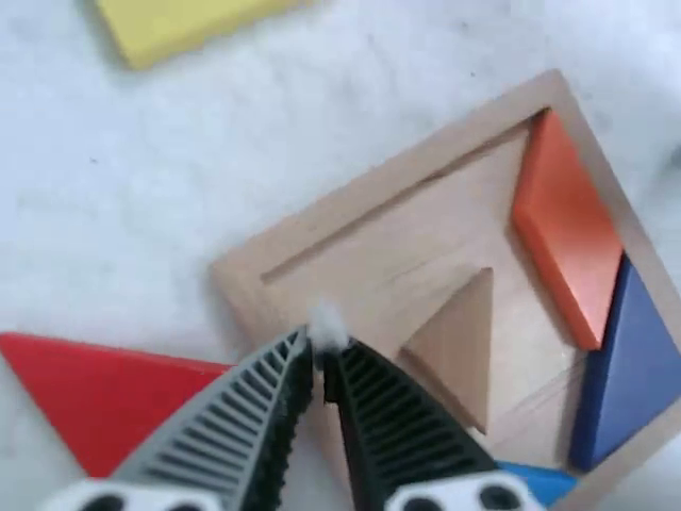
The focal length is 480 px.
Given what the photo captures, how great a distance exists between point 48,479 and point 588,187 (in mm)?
174

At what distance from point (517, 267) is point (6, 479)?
0.154 m

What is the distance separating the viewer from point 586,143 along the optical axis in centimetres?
15.3

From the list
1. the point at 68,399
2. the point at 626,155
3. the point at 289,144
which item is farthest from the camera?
the point at 626,155

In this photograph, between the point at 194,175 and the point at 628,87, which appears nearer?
the point at 194,175

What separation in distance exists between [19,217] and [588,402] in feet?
0.568

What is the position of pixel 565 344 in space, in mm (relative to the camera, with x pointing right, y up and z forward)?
(72, -28, 154)

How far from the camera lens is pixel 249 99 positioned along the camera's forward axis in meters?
0.142

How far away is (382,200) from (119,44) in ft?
0.272

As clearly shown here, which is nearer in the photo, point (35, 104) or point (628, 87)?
point (35, 104)

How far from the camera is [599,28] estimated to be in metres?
0.168

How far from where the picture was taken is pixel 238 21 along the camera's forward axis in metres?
0.136

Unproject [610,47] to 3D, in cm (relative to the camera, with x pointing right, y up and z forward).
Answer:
(9.4, 7.3, 16.8)

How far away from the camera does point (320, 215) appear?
0.142m

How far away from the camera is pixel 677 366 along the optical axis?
15.4 cm

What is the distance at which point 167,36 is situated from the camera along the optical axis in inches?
5.08

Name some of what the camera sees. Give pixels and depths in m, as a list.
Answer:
- red triangle (108, 389): 0.123 m

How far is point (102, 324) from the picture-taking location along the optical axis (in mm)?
129
